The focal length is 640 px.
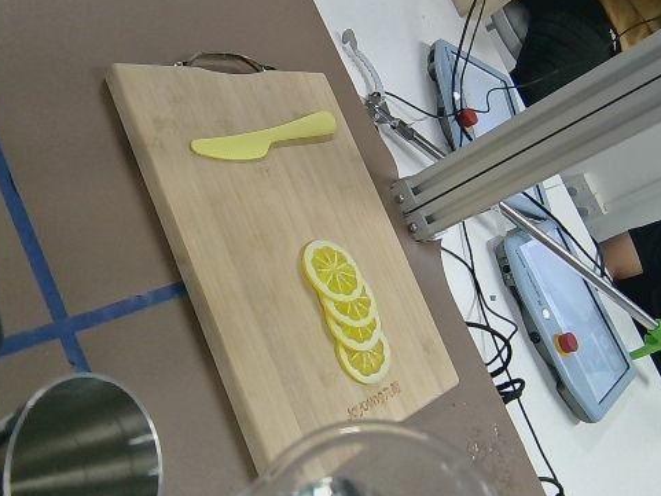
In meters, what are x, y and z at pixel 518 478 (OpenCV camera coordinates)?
(0.185, 0.227, 0.626)

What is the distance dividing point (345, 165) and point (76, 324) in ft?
0.99

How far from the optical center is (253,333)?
1.484 ft

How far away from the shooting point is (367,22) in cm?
98.0

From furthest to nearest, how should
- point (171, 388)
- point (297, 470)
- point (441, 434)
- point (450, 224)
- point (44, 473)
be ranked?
point (450, 224) → point (441, 434) → point (171, 388) → point (297, 470) → point (44, 473)

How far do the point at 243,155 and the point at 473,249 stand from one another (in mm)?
516

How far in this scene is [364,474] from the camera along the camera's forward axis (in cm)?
27.6

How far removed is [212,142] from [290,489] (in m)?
0.31

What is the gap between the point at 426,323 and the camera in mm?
592

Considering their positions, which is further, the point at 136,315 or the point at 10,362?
the point at 136,315

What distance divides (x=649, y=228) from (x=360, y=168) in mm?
999

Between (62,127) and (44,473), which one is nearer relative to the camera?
(44,473)

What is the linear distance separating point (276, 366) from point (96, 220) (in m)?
0.16

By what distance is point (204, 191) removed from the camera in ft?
1.55

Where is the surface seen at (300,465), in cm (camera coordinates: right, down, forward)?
(-1.3, 9.0, 26.3)

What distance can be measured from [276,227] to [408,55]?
0.62 metres

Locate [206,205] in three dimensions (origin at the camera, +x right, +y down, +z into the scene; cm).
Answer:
(-9.2, -3.2, 46.9)

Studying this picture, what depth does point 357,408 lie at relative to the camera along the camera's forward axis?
494 mm

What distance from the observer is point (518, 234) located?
986 millimetres

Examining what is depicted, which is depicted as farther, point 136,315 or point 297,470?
point 136,315

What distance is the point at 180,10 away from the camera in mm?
556

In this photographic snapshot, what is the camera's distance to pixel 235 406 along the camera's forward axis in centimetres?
43.2

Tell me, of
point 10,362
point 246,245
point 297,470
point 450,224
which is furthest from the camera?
point 450,224
